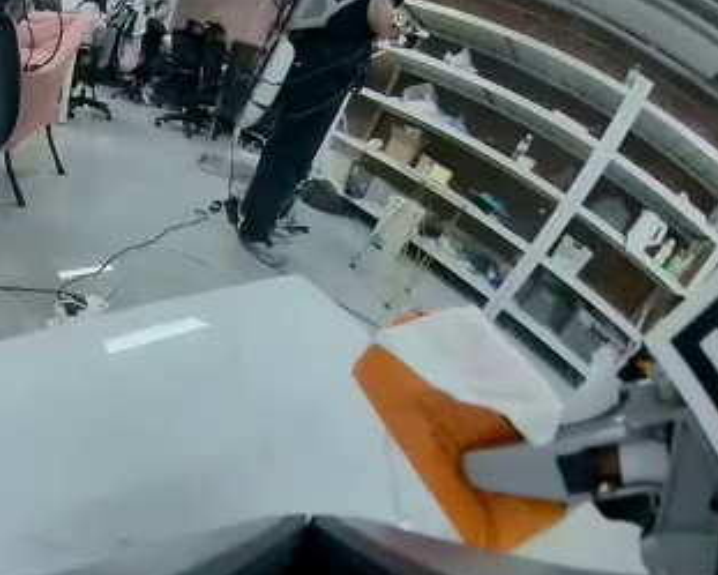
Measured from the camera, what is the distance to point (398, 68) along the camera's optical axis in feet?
10.374

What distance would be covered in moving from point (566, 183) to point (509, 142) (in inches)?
22.60

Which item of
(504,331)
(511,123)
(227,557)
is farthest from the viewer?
(511,123)

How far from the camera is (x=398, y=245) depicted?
2709 mm

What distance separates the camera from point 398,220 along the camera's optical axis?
103.81 inches

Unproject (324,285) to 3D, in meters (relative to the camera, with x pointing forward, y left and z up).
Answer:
(1.748, 0.171, 0.013)

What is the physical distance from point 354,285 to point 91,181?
157.3 cm

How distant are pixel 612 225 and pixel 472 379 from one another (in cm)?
300.4

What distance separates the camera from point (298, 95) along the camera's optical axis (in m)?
1.361

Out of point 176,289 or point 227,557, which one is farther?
point 176,289

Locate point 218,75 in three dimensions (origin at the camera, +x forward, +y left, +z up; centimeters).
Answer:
(341.3, 144.9, 238.5)

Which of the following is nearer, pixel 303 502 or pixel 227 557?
pixel 227 557

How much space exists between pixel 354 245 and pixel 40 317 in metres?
1.964

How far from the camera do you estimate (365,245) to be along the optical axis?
2.594 meters

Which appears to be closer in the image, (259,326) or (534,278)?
(259,326)

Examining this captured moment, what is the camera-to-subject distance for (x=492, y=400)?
167mm

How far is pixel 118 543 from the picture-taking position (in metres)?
0.195

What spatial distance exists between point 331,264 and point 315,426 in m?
1.629

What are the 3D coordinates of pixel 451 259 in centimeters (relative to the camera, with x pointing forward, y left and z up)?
(272.1, -71.3, 22.0)

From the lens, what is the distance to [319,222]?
2574mm

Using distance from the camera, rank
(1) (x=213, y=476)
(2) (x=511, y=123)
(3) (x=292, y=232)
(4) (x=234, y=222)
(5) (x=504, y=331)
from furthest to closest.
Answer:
1. (2) (x=511, y=123)
2. (5) (x=504, y=331)
3. (3) (x=292, y=232)
4. (4) (x=234, y=222)
5. (1) (x=213, y=476)

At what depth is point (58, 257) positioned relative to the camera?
0.990 meters

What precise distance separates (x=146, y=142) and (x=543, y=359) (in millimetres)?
3508
